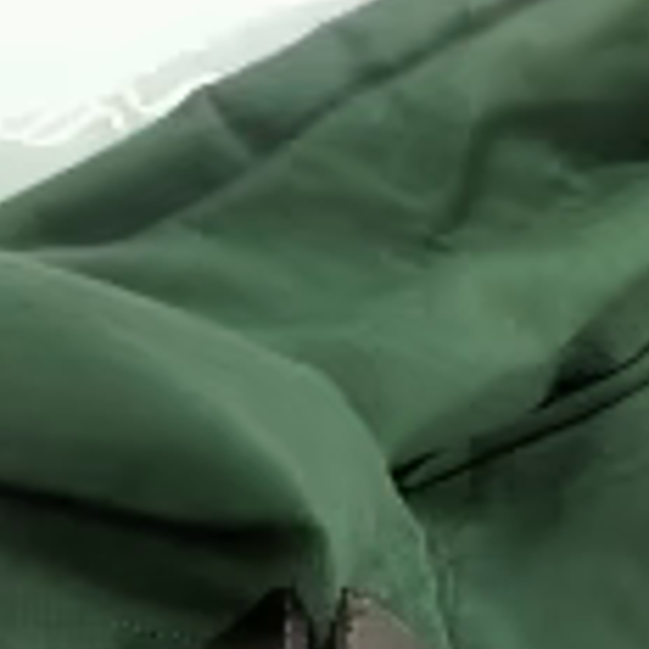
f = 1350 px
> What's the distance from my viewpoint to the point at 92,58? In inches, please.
About 12.7 inches.
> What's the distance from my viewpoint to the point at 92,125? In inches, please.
About 12.6 inches.
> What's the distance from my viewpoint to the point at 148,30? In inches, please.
About 13.0 inches.
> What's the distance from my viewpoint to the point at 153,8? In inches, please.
About 13.1 inches.
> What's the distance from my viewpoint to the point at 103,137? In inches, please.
About 12.7 inches.
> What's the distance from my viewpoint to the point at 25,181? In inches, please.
About 12.2 inches.
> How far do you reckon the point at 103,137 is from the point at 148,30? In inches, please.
About 1.2 inches.
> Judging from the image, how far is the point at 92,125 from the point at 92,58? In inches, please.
About 0.6 inches.
